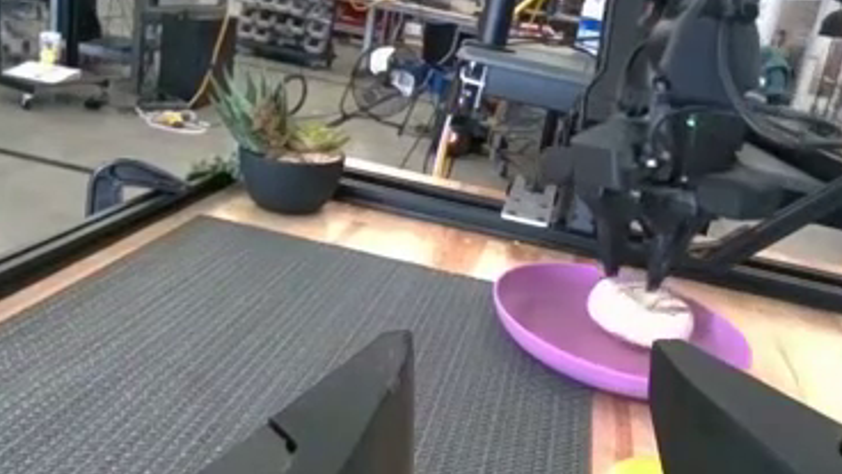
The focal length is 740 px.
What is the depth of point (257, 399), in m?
0.430
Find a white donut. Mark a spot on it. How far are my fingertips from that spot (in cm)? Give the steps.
Where the fingertips would meet: at (544, 369), depth ≈ 11.0 cm
White donut: at (644, 314), depth ≈ 60.0 cm
Forward = object depth − fingertip depth = 60.0 − 11.0 = 49.0 cm
Right of the fingertips ≈ 12.6 cm
Down from the fingertips ≈ 4.2 cm
Total distance = √(forward² + right² + down²) = √(49.0² + 12.6² + 4.2²) = 50.8 cm
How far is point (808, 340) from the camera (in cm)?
67.7
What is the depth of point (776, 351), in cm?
63.6
